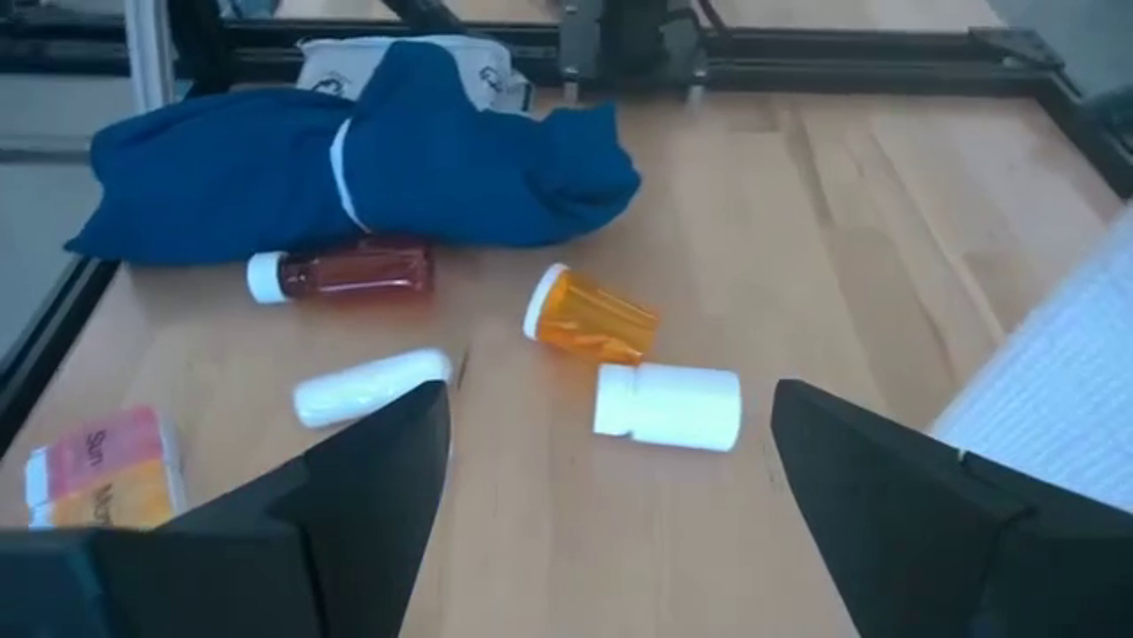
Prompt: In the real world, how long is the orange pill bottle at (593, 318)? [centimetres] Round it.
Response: ~7 cm

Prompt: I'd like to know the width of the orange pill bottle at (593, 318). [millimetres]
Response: ~40 mm

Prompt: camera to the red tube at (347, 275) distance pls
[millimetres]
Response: ~339 mm

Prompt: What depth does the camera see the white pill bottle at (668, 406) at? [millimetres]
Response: ~286 mm

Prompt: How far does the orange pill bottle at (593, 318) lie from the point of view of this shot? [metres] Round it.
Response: ~0.32 m

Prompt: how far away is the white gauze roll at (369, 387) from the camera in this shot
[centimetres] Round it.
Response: ~30 cm

